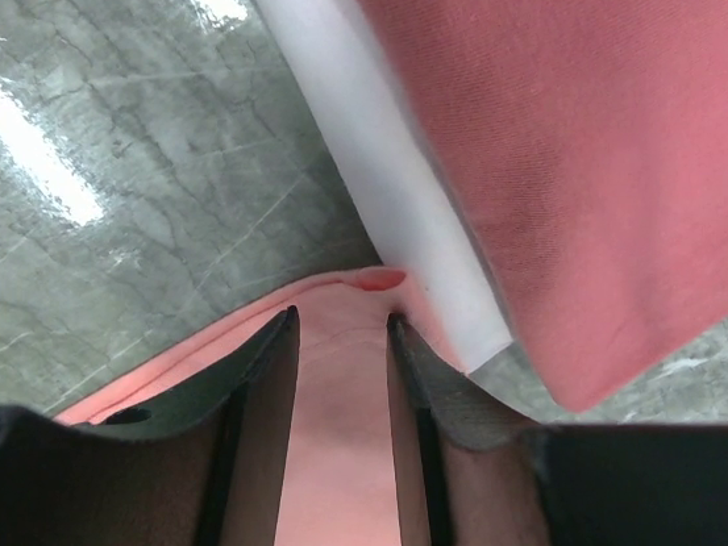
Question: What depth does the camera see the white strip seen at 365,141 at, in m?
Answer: 0.125 metres

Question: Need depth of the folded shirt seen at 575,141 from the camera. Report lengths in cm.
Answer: 10.1 centimetres

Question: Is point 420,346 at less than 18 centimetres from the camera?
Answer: yes

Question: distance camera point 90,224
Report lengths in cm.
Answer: 14.5 centimetres

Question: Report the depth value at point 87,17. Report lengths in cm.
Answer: 12.7 centimetres

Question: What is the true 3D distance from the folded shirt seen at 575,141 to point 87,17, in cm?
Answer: 12.1 centimetres

